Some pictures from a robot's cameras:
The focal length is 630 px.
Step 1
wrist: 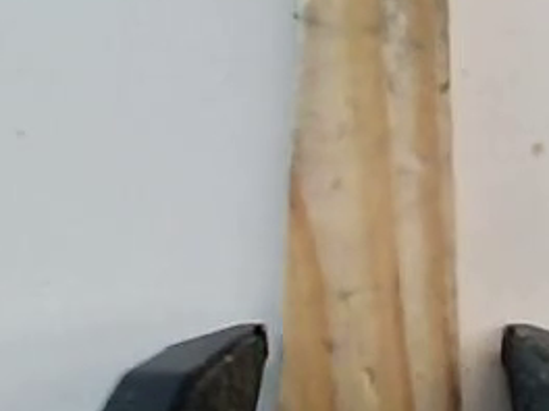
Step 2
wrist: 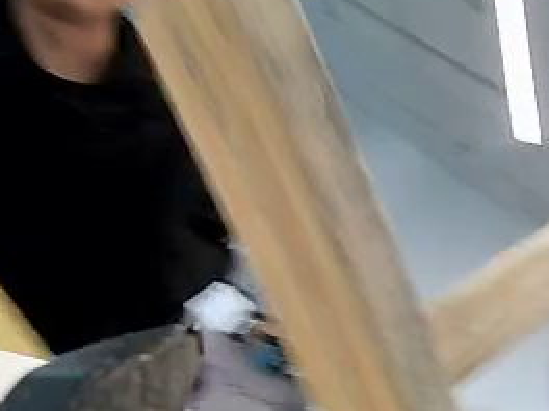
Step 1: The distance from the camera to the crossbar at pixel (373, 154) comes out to 10.2 centimeters.
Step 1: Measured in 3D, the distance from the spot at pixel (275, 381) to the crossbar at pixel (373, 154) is 4.0 centimeters.
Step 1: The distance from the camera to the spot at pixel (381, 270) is 9.5 centimeters.
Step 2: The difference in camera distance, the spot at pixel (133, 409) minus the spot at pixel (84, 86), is -93.8 centimeters.
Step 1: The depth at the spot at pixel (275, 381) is 10.2 centimeters.
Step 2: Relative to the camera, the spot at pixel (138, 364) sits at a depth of 8.0 centimeters.
